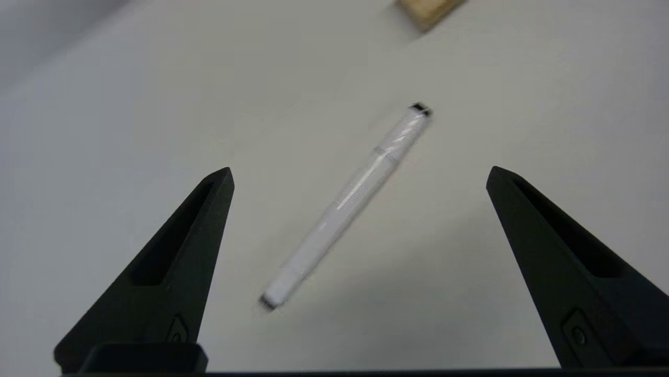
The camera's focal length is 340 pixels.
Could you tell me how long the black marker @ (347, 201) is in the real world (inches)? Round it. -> 7 inches, roughly.
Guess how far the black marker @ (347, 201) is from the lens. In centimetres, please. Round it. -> About 22 centimetres from the camera.
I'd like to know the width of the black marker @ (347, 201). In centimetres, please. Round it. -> Best guess: 2 centimetres.
